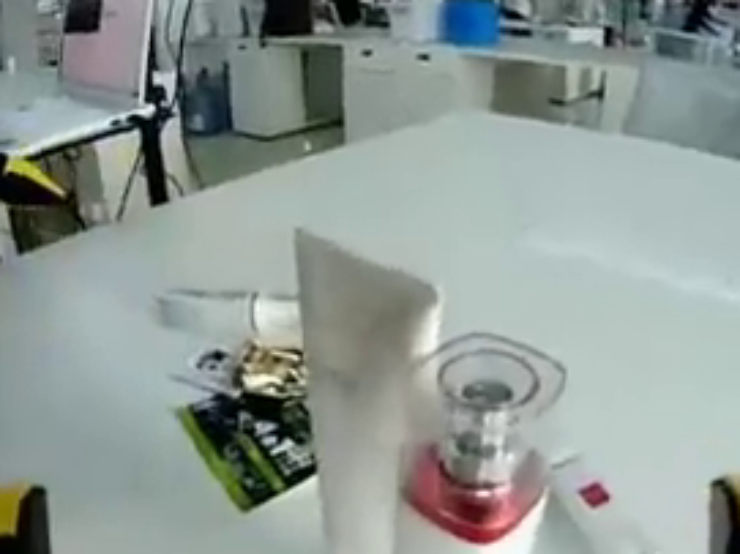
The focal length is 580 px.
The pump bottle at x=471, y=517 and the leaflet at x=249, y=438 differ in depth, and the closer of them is the pump bottle.
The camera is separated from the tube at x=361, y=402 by 18.2 centimeters.
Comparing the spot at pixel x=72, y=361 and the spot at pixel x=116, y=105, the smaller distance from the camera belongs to the spot at pixel x=72, y=361.
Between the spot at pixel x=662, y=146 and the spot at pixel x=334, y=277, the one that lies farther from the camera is the spot at pixel x=662, y=146.
